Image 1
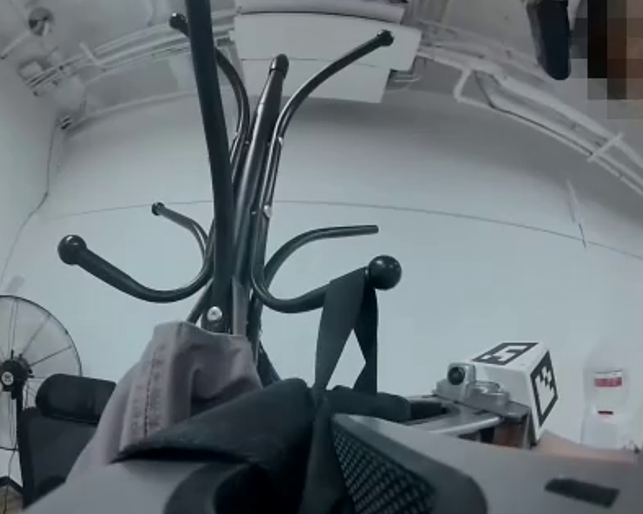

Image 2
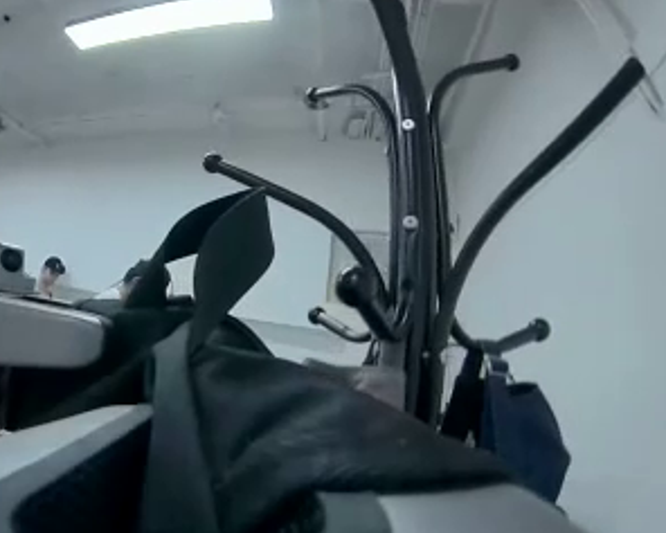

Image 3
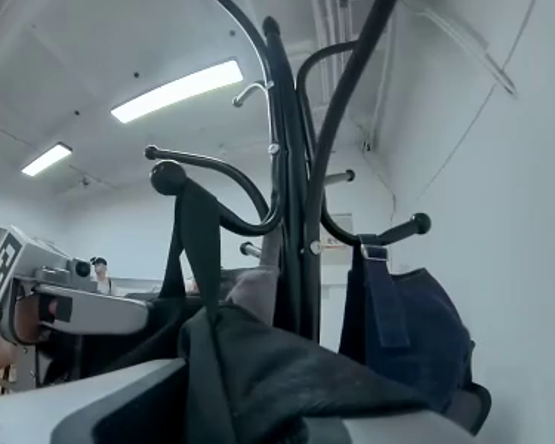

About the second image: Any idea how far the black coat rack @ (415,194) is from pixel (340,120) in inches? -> It comes to 104 in.
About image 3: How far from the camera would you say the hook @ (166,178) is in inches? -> The hook @ (166,178) sits about 5 in away.
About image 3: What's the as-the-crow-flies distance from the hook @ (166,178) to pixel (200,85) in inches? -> ~72 in
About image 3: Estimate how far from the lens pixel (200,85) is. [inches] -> Approximately 61 in.
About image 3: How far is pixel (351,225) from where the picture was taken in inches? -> That's 99 in.
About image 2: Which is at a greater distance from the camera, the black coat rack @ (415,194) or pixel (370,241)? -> It's pixel (370,241).
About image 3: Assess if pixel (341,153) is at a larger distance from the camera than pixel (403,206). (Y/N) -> Y
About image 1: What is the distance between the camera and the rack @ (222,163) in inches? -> Roughly 6 in from the viewpoint.
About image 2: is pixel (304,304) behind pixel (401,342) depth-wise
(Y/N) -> Y
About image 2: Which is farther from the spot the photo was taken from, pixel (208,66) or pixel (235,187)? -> Pixel (235,187) lies farther out.
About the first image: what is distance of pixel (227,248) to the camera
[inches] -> Its depth is about 7 in.
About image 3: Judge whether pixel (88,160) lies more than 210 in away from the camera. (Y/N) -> N
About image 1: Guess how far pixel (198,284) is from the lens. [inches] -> Maybe 7 in.
